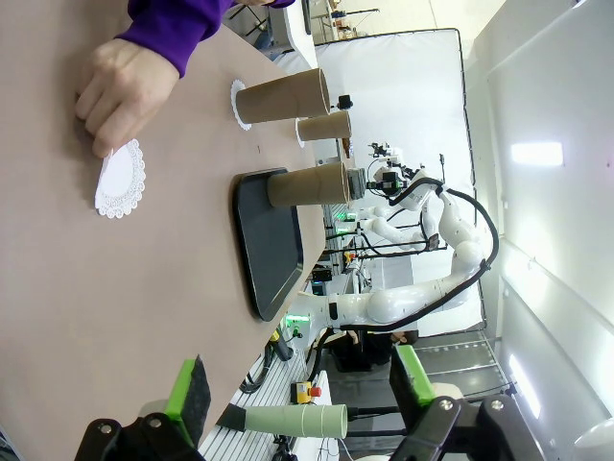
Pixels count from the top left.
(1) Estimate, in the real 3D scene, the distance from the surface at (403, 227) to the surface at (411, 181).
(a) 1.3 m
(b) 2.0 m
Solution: (a) 1.3 m
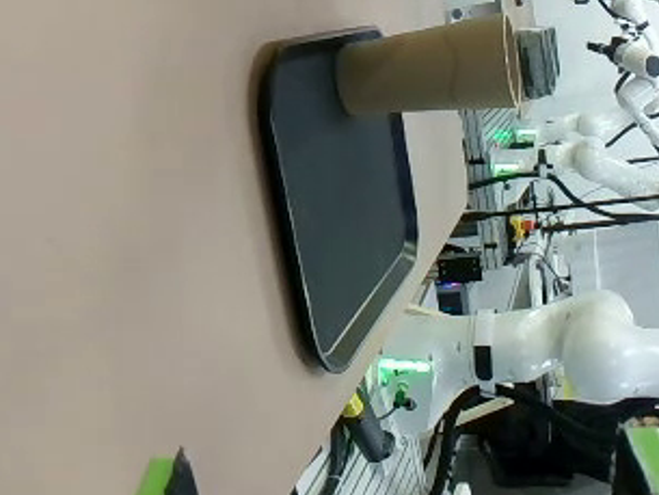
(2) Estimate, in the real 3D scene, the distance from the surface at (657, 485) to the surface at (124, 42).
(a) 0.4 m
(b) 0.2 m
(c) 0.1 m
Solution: (a) 0.4 m
